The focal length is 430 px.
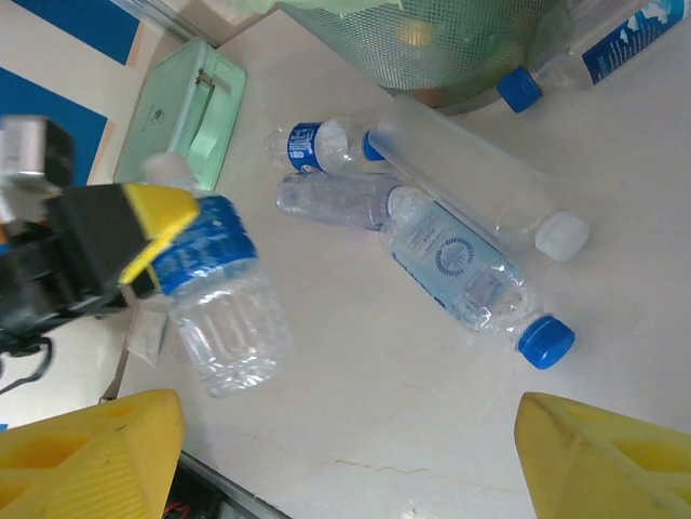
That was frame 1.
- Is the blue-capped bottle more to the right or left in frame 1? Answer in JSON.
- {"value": "right"}
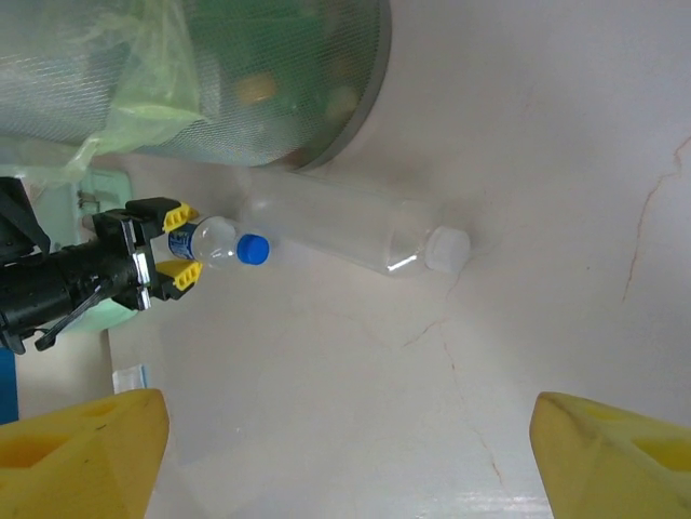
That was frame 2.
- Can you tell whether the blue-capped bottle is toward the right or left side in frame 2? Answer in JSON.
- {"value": "left"}
